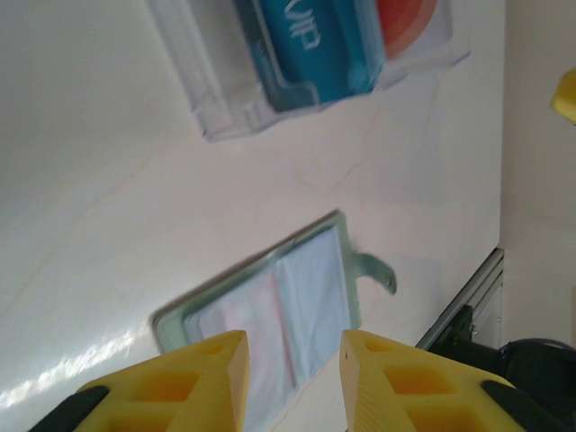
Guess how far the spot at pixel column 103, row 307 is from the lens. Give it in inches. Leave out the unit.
6.0
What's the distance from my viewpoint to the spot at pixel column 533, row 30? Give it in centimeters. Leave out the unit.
55.9
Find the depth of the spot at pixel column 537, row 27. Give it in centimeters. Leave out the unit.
55.5
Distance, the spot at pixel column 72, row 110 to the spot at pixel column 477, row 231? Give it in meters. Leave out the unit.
0.553
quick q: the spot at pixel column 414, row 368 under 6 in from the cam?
Yes
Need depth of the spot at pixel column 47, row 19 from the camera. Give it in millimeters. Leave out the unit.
129
